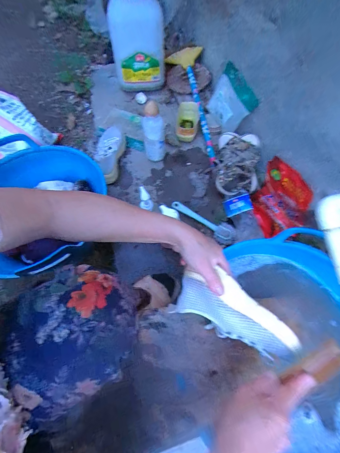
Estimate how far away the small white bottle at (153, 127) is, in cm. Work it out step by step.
Endpoints: (150, 100), (157, 161)
Actual size ~ 19.7 cm
Size in pixels = sqrt((157 - 150)**2 + (161 - 100)**2) = 61 px
Focal length ~ 210 px
Distance from the camera = focal length * actual size / size in pixels = 210 * 19.7 / 61 = 67.8 cm
